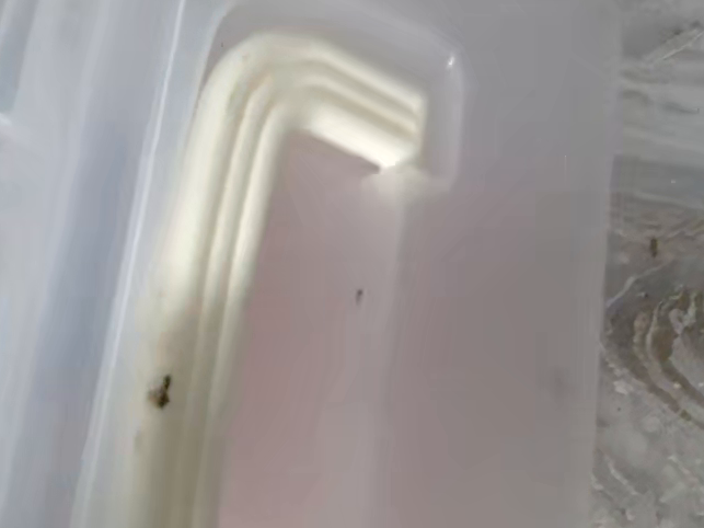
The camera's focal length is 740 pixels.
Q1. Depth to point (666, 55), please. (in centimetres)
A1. Relative to the camera, point (666, 55) sits at a depth of 35.3 cm.

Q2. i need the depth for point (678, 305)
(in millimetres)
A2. The distance from the camera to point (678, 305) is 315 mm.

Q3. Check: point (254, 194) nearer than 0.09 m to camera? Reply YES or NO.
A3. NO.

